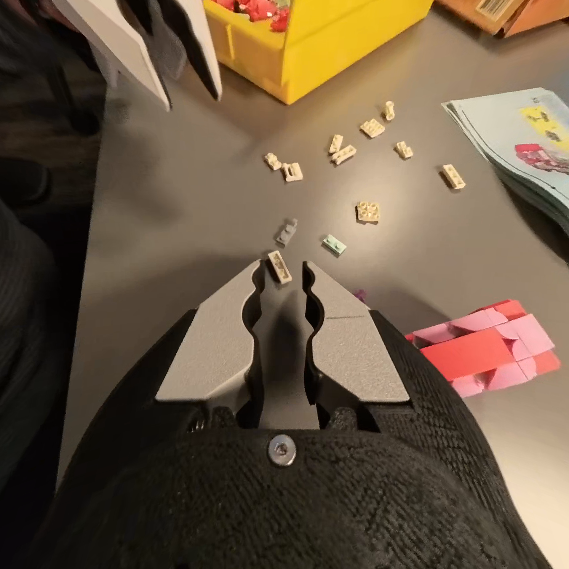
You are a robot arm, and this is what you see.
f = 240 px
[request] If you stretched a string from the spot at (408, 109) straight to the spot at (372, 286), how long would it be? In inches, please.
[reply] around 8.0in
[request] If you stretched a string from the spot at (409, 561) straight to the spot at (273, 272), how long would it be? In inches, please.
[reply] around 5.7in
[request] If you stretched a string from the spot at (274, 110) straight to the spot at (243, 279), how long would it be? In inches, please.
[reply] around 8.1in
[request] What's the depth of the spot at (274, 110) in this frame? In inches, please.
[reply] around 9.2in
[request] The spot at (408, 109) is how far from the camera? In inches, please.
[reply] around 9.5in
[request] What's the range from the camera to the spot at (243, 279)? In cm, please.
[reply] around 11.5cm
